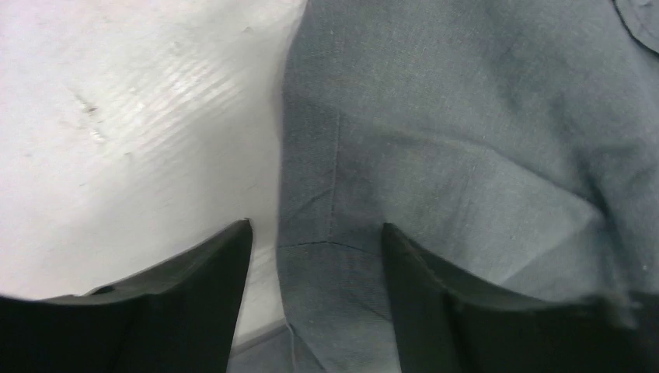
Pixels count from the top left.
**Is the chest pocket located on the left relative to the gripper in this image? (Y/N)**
N

